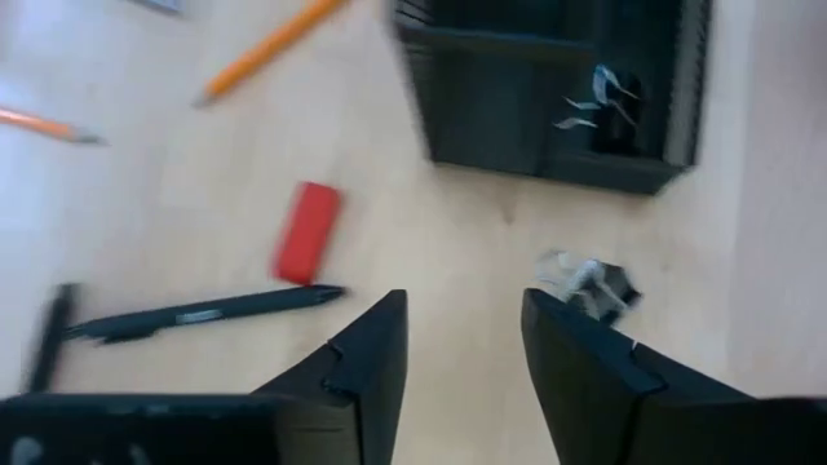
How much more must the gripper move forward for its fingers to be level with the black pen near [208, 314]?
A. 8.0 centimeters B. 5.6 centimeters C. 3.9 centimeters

A.

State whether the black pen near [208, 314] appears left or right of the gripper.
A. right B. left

B.

